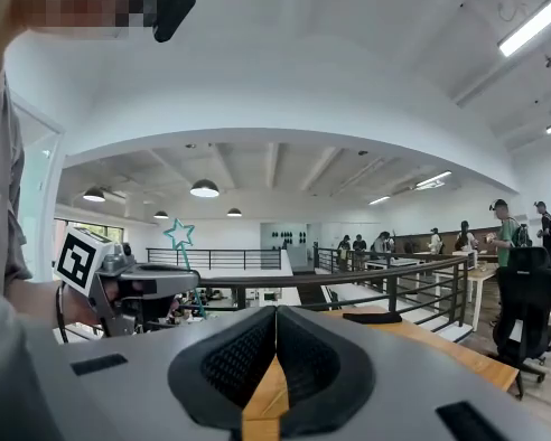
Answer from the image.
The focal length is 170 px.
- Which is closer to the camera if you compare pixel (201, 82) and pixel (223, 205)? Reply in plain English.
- Pixel (201, 82) and pixel (223, 205) differ in depth, and the closer of them is pixel (201, 82).
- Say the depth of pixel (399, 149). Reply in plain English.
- The distance from the camera to pixel (399, 149) is 1.33 m.
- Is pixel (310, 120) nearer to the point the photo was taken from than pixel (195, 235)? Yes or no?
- Yes.
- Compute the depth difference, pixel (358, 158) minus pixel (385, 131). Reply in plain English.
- Compared with pixel (385, 131), pixel (358, 158) is farther from the lens by 2.63 m.
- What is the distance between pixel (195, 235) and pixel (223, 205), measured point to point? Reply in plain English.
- Going straight from pixel (195, 235) to pixel (223, 205) covers 1.57 m.
